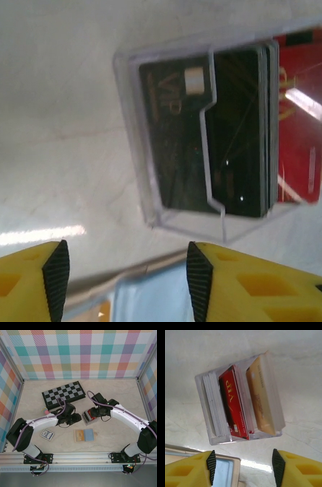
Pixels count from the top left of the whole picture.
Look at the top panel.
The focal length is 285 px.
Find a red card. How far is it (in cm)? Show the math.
Position in the image: (300, 120)
Edge pixels: (305, 32), (308, 202)
Span in the image = √((308 - 305)² + (202 - 32)²) = 170 px
Physical span ≈ 9.1 cm
Depth = focal length × physical span / span in the image = 285 × 9.1 / 170 = 15.3 cm
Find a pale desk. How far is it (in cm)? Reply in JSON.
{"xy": [8, 120], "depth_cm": 11.9}
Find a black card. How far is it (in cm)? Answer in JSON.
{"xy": [177, 141], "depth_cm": 14.2}
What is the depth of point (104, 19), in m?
0.133
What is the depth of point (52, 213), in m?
0.140
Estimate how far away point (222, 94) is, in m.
0.122
